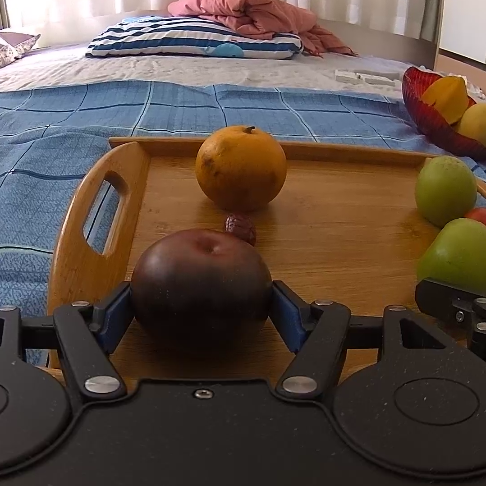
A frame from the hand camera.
What's the dark purple-brown fruit's width?
Just about 5.8 cm.
Compute the norm of the vector from the dark purple-brown fruit at (201, 285) to the wooden tray at (79, 251).
I'd say 8.1 cm.
Depth estimate for the wooden tray, please.
Its depth is about 16.9 cm.
